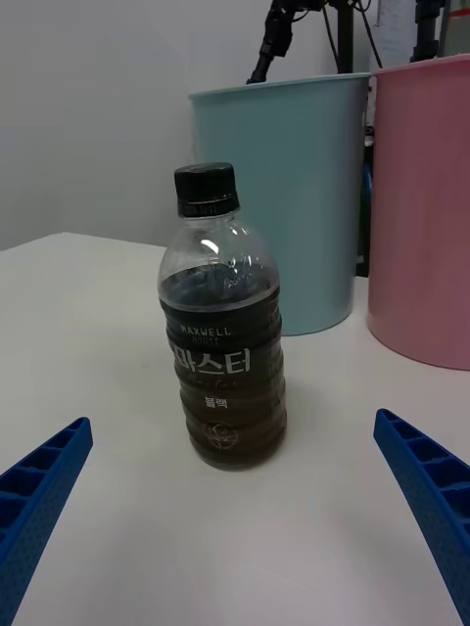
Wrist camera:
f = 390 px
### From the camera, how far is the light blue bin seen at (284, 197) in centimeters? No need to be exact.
32 cm.

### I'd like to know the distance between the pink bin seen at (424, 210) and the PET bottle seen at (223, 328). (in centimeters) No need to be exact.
18 cm.

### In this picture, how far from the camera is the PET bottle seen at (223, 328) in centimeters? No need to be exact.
19 cm.

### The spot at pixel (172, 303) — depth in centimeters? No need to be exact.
20 cm.

